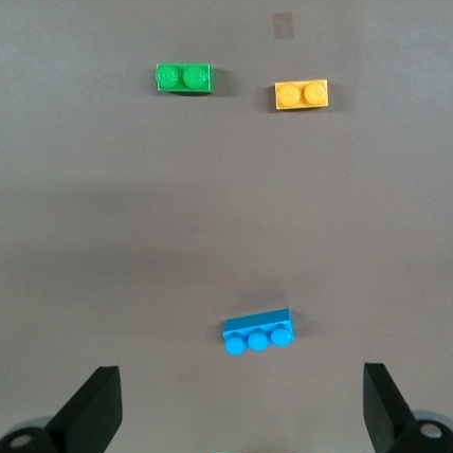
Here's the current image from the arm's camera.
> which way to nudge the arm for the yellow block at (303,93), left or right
Right
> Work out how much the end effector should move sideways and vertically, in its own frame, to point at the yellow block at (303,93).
Right: 49 mm, up: 180 mm
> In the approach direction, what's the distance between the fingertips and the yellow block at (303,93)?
338 mm
